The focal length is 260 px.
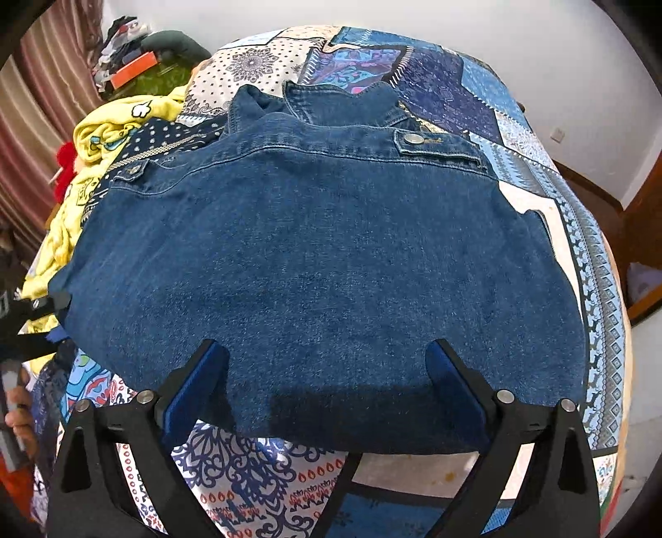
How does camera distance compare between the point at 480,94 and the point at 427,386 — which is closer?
the point at 427,386

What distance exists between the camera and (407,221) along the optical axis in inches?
6.04

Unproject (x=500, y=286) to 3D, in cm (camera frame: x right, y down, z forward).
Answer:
(10.7, 0.8, 12.8)

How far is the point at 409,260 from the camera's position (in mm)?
141

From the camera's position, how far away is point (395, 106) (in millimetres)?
186

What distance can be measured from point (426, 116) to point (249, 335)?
0.357 m

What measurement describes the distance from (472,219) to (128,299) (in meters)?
0.236

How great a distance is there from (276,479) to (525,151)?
0.509m

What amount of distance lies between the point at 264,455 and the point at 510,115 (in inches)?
25.00

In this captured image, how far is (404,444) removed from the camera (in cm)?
9.5

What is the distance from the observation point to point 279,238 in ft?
0.482

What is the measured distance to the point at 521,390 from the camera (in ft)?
0.314

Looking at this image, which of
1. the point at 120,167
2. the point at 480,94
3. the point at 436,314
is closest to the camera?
the point at 436,314

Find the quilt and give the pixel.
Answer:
(560, 231)

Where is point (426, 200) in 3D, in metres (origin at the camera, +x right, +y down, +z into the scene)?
(0.071, -0.050, 0.160)

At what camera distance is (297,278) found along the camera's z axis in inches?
5.29

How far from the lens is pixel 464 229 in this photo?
0.492 ft

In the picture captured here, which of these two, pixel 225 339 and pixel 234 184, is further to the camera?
pixel 234 184
